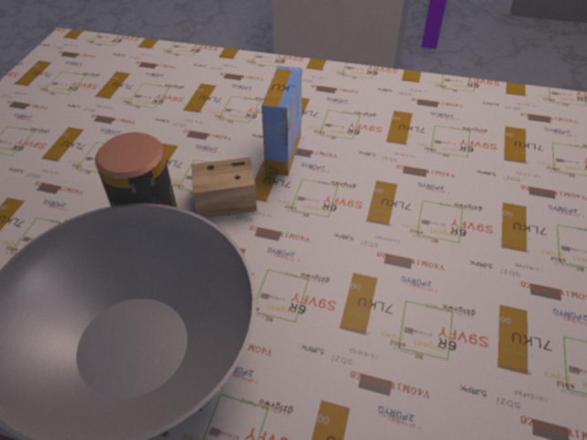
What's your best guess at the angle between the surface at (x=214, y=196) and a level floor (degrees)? 90
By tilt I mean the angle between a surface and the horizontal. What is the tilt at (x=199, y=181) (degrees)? 0
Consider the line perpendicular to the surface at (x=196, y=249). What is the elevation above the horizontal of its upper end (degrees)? 42
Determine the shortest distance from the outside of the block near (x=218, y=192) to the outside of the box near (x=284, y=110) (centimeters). 2.3
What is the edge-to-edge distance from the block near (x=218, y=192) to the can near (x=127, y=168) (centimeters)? 2.3
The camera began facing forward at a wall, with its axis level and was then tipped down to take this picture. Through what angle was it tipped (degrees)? 48
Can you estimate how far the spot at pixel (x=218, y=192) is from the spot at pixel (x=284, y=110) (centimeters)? 12.2
